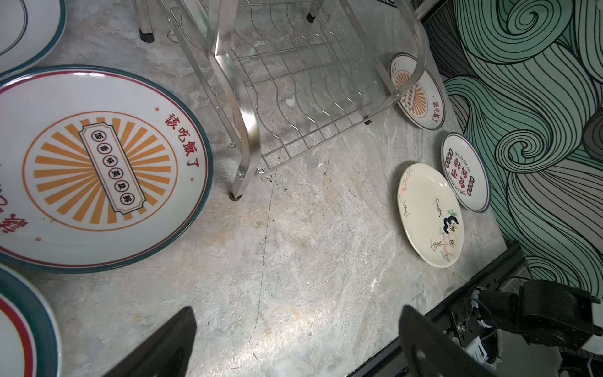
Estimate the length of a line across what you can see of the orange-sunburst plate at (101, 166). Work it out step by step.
Real span ~ 20.0 cm
Edge pixels: (106, 68), (106, 269)
Span in pixels = 269 - 68 = 201 px
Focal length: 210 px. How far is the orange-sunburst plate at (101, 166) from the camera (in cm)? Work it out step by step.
Distance = focal length * real span / span in pixels = 210 * 20.0 / 201 = 20.9 cm
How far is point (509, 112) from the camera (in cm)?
58.6
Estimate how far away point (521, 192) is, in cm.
59.2
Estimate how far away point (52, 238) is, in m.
0.191
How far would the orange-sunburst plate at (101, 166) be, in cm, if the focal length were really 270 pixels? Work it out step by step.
Distance = focal length * real span / span in pixels = 270 * 20.0 / 201 = 26.9 cm
